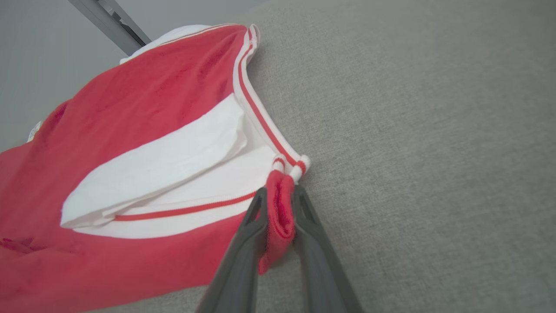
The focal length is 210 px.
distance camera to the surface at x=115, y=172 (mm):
139
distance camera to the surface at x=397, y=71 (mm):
131
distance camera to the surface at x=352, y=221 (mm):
100
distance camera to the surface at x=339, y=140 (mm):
121
